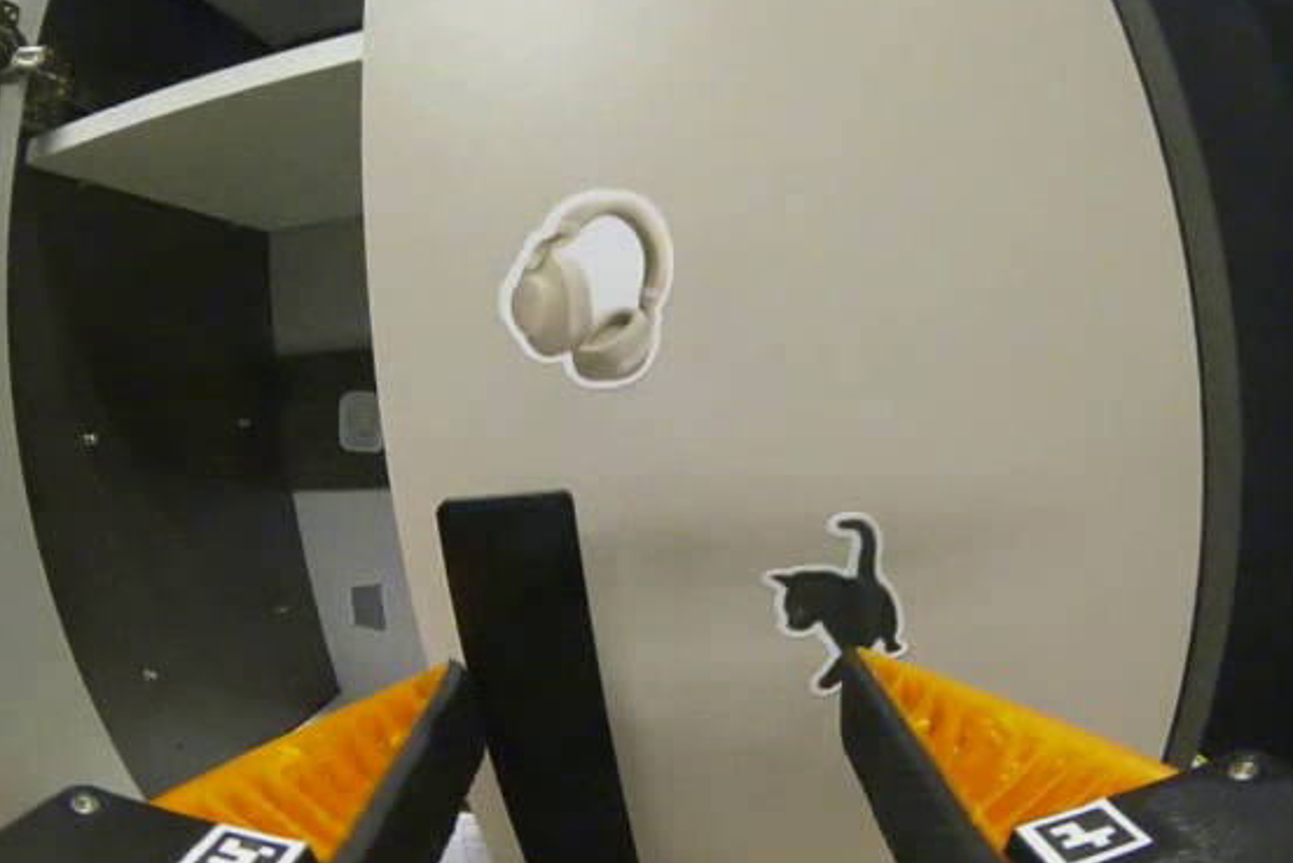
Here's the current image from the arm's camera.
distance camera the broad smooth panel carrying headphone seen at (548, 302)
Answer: 195mm
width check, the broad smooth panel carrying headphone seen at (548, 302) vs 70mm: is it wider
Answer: No
